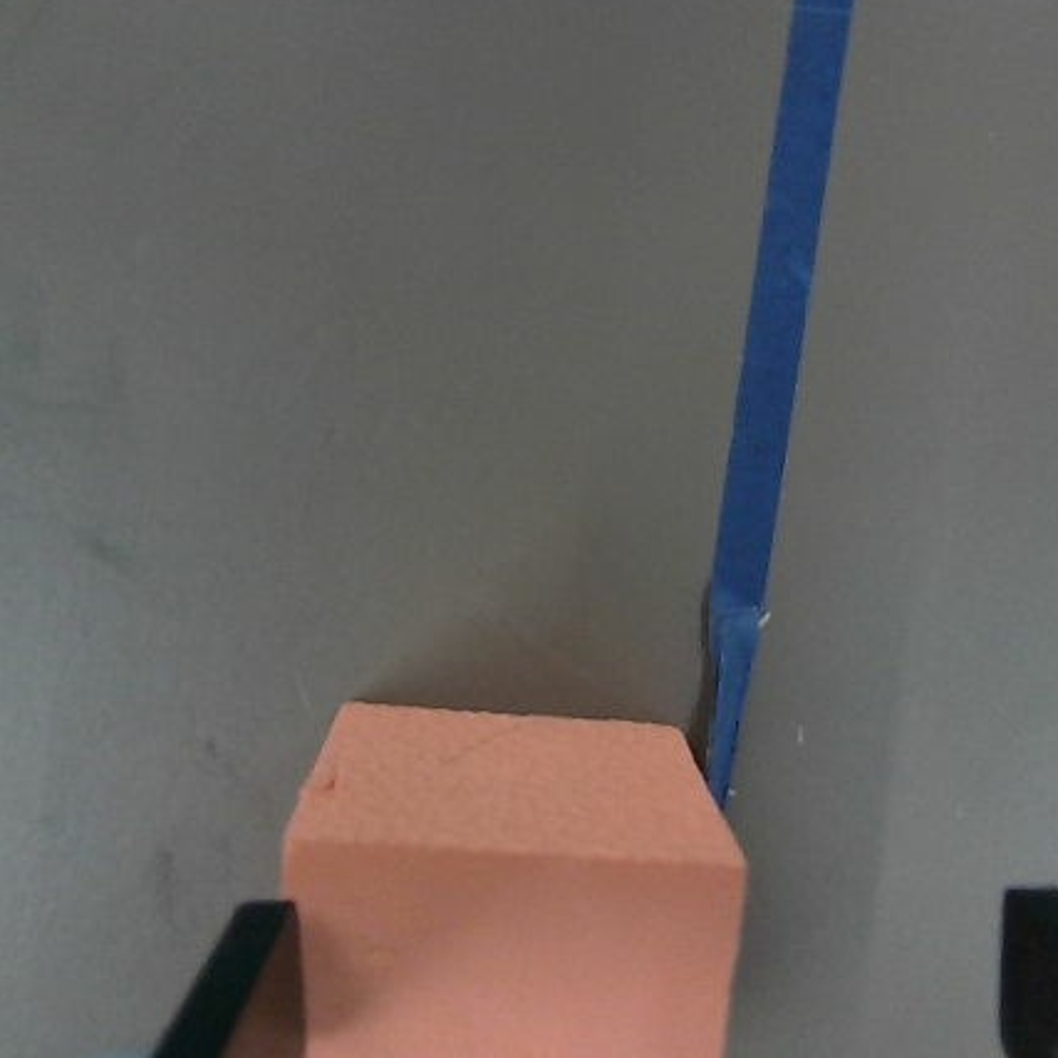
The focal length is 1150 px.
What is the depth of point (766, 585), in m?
0.200
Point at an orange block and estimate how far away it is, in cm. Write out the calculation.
Position in the image: (519, 898)
Endpoints: (293, 900), (742, 900)
Span in pixels = 742 - 293 = 449 px
Real span ~ 5.5 cm
Distance from the camera = focal length * real span / span in pixels = 1150 * 5.5 / 449 = 14.1 cm
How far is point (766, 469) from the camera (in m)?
0.197
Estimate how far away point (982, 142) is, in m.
0.193
